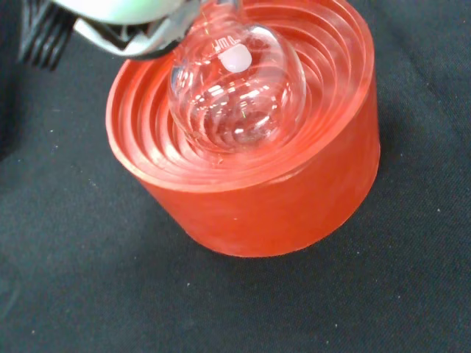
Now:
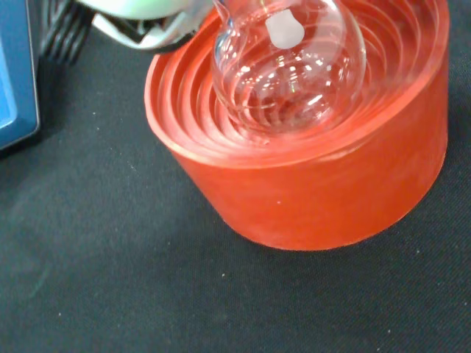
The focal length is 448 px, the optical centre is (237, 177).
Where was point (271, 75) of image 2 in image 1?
[224, 103]
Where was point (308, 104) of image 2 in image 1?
[258, 123]
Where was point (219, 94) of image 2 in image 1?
[176, 120]
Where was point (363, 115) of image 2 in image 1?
[305, 137]
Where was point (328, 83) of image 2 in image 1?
[274, 106]
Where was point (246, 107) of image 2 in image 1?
[202, 131]
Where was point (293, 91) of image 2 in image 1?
[243, 115]
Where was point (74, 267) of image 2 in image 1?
[44, 285]
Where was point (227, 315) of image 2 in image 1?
[194, 321]
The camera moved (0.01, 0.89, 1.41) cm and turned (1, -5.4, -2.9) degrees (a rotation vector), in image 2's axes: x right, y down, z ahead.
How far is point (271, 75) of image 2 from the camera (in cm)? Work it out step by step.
Same point in image 1: (224, 103)
Lens distortion: small
Without the rotation = (224, 103) rotated by (-1, 5.4, 2.9) degrees = (270, 111)
Disparity in y = 111 - 75 = 36 px
Pixels from centre = 111 - 177 = -66 px
Depth = (focal length * move down - pixels from centre * move ahead) / disparity = (448 * 0.89 - (-66) * 1.41) / 36 = (398.72 - (-93.06)) / 36 = 491.78 / 36 = 13.7 cm
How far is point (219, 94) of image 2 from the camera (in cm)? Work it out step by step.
Same point in image 1: (176, 120)
Lens distortion: small
Without the rotation = (176, 120) rotated by (-1, 5.4, 2.9) degrees = (221, 126)
Disparity in y = 126 - 94 = 32 px
Pixels from centre = 126 - 177 = -51 px
Depth = (focal length * move down - pixels from centre * move ahead) / disparity = (448 * 0.89 - (-51) * 1.41) / 32 = (398.72 - (-71.91)) / 32 = 470.63 / 32 = 14.7 cm
